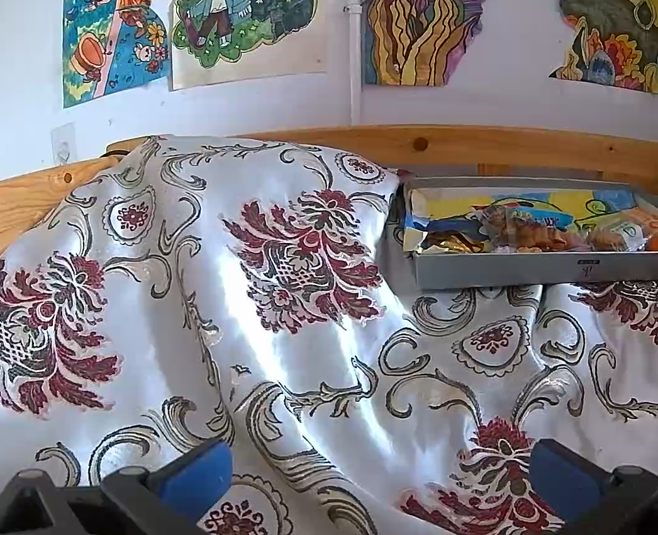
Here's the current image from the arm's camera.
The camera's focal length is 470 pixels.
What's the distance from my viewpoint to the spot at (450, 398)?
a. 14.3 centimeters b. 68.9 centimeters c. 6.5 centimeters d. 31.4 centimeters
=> d
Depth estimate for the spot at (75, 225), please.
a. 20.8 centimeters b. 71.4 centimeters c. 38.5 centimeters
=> c
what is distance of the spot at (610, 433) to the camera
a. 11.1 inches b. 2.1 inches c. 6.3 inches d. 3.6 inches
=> a
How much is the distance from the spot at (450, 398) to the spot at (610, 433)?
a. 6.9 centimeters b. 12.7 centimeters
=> b
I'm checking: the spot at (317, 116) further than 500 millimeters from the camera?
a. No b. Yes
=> b
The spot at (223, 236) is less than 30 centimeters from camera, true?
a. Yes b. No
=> b
